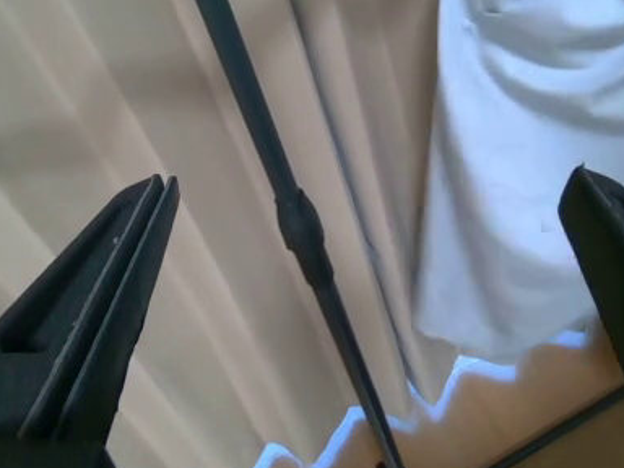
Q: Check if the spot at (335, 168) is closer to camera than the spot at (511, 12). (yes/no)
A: no
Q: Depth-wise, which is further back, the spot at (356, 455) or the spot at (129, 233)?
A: spot at (356, 455)
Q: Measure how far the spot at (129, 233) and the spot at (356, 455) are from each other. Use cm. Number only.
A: 109.3
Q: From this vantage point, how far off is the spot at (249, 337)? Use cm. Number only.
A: 83.9
